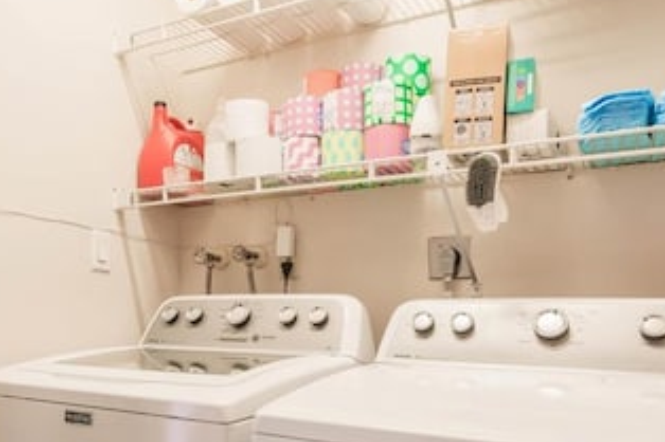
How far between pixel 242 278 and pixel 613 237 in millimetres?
1191

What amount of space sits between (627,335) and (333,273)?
939 mm

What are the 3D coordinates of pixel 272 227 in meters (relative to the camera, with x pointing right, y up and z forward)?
(-0.22, -0.03, 2.14)

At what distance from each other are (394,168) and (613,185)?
0.59 m

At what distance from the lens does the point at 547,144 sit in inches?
60.8

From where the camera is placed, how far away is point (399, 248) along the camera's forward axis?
1958mm

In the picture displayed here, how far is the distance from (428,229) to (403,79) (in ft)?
1.51

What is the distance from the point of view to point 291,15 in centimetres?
198

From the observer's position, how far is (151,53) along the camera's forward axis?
85.5 inches

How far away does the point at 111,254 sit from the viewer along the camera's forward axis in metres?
1.92

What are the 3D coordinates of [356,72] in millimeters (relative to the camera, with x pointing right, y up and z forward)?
(64, 441, 1904)

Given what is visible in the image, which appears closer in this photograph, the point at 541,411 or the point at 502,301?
the point at 541,411

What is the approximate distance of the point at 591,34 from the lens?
5.89ft

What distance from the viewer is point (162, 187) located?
6.36 ft

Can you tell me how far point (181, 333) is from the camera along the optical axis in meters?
1.81

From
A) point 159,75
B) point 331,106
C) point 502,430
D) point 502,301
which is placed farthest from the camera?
point 159,75

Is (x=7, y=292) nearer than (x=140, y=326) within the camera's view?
Yes

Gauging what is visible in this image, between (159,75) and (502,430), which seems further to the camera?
(159,75)

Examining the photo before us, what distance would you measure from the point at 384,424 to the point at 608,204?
43.9 inches

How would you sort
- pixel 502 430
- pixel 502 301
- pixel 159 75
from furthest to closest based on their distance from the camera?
pixel 159 75 → pixel 502 301 → pixel 502 430

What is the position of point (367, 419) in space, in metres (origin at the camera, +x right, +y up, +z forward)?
(0.05, -0.32, 0.94)

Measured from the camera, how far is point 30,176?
1.67m

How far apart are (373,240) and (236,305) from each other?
515 millimetres
